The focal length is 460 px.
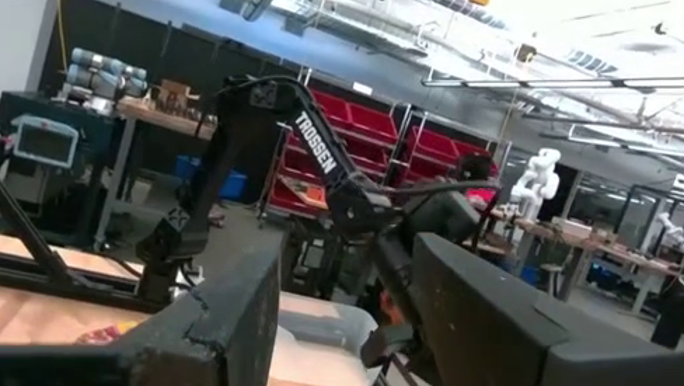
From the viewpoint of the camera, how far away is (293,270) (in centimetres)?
296.3

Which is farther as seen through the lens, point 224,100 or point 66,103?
point 66,103

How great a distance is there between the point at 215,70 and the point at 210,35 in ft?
1.15

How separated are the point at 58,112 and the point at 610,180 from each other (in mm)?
5461

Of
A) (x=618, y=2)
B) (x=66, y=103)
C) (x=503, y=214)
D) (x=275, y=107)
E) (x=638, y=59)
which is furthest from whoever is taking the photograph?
(x=638, y=59)

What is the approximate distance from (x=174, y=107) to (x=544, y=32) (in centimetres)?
387.3

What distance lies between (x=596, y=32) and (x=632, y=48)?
419 millimetres

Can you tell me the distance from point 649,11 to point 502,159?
1901 millimetres

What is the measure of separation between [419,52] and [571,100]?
1.82m

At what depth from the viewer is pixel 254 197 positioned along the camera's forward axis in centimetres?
429.3

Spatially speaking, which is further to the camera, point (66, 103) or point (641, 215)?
point (641, 215)

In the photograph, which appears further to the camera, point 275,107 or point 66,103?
point 66,103

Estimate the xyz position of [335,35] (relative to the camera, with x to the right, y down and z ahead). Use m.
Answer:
(-0.081, -1.789, 5.114)

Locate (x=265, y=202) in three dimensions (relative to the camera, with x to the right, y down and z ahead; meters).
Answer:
(-0.711, 0.088, 4.153)

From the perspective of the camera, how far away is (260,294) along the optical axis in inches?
3.08

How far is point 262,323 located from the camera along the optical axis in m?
0.08

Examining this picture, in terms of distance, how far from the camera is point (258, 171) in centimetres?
430.2

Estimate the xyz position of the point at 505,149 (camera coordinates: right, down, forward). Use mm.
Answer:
(1850, -503, 5357)

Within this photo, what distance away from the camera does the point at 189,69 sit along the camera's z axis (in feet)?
13.93

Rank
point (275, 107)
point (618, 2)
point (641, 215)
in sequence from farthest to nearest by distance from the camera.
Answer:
point (641, 215), point (618, 2), point (275, 107)

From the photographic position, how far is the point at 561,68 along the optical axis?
5.13 meters

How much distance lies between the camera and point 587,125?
5390 millimetres

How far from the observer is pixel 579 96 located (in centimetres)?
522.8
